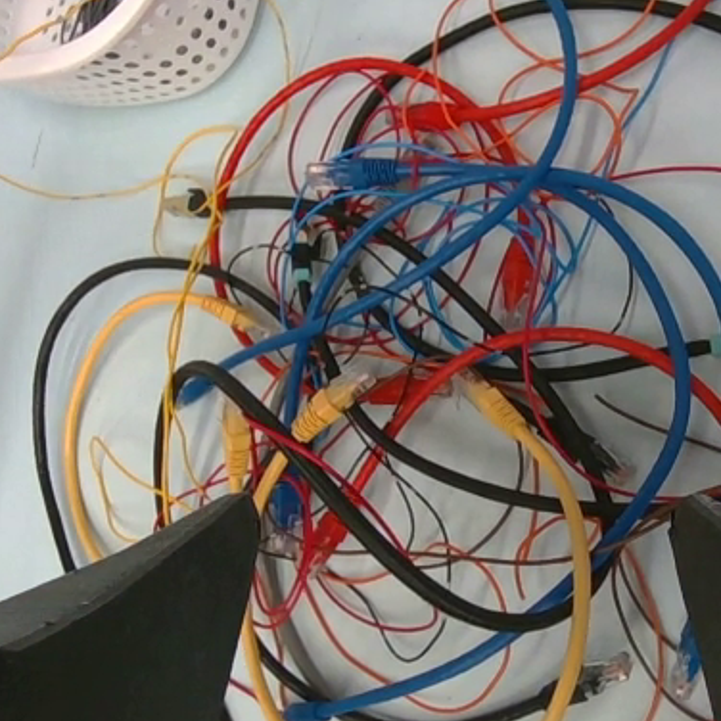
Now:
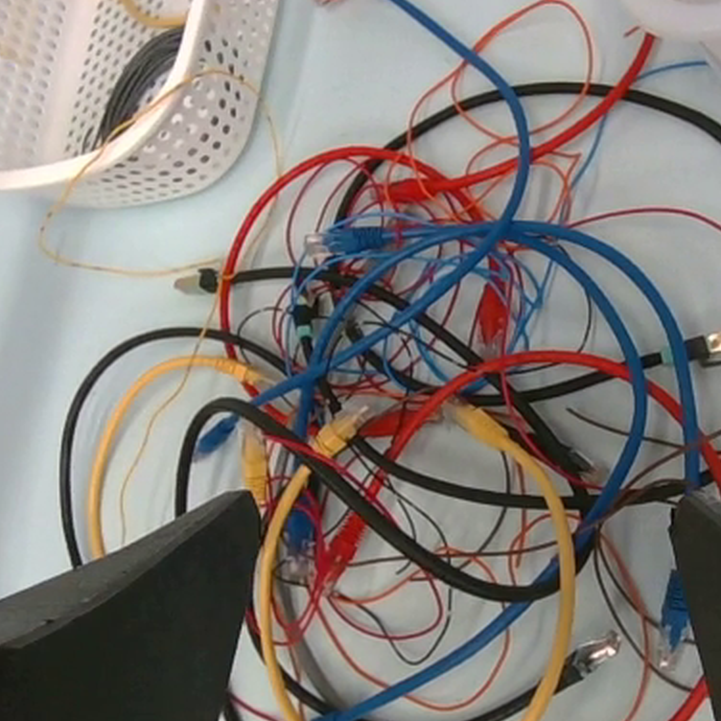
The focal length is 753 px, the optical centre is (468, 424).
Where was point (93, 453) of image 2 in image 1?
[69, 386]
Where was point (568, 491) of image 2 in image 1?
[589, 496]
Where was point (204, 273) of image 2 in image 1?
[194, 194]
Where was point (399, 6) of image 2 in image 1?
out of view
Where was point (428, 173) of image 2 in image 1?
[454, 97]
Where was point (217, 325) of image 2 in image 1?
[206, 258]
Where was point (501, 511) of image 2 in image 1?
[508, 507]
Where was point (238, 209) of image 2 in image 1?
[236, 121]
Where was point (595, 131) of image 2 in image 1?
[657, 61]
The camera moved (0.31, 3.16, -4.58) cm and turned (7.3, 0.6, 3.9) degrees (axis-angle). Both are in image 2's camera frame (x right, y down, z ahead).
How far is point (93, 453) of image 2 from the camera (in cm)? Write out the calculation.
Match in image 1: (69, 386)
Lens distortion: small
With the camera's turn undone = (69, 386) rotated by (-7.3, -0.6, -3.9) degrees = (59, 510)
Shift in y = 510 − 453 = 57 px
Pixels from centre = 510 − 424 = 86 px
Depth = (focal length × move down − pixels from centre × move ahead) ÷ shift = (753 × 3.16 − 86 × (-4.58)) ÷ 57 = (2379.48 − (-393.88)) ÷ 57 = 2773.36 ÷ 57 = 48.7 cm
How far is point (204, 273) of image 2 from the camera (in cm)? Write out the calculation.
Match in image 1: (194, 194)
Lens distortion: small
With the camera's turn undone = (194, 194) rotated by (-7.3, -0.6, -3.9) degrees = (181, 313)
Shift in y = 313 − 273 = 40 px
Pixels from centre = 313 − 424 = -111 px
Depth = (focal length × move down − pixels from centre × move ahead) ÷ shift = (753 × 3.16 − (-111) × (-4.58)) ÷ 40 = (2379.48 − 508.38) ÷ 40 = 1871.1 ÷ 40 = 46.8 cm
